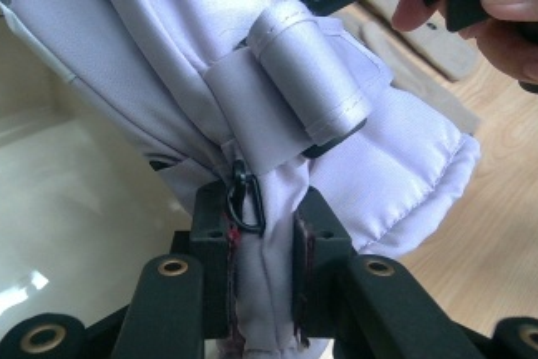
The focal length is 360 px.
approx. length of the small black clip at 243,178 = 1.8 centimetres
